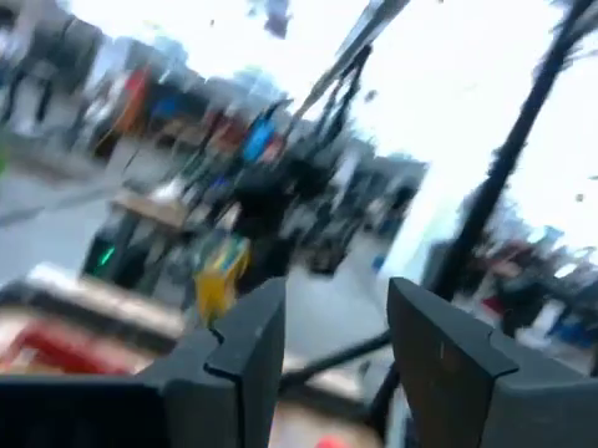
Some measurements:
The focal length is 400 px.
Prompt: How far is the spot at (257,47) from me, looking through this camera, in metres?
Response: Its depth is about 4.992 m.

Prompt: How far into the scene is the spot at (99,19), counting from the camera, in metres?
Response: Estimated at 4.976 m.

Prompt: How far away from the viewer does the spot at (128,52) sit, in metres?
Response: I'd estimate 5.102 m.

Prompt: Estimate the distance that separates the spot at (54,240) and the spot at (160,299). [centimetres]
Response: Roughly 116.5 cm in a straight line.

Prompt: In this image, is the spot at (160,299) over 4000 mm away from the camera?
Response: No

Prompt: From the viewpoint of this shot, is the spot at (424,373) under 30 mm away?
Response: No

